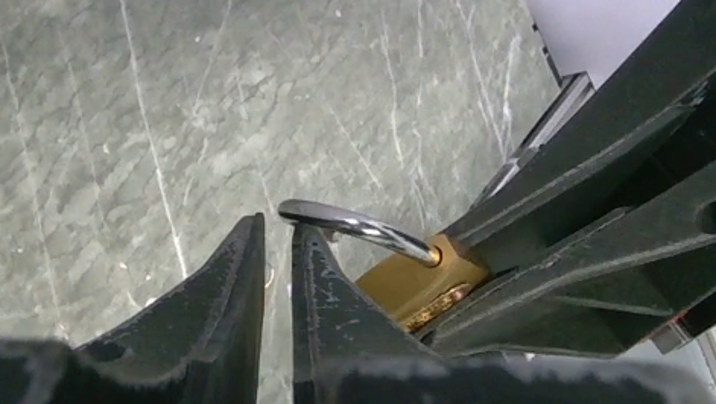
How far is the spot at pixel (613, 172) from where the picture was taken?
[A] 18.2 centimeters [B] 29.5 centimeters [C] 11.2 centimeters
A
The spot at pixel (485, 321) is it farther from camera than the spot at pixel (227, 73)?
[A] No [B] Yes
A
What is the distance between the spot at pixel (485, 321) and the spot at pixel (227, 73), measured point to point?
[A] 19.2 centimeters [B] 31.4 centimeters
B
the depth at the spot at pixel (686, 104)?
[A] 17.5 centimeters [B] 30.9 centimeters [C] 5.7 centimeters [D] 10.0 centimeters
A
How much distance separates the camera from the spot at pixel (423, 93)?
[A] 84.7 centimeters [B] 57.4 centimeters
B
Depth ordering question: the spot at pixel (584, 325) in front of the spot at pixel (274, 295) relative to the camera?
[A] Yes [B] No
A
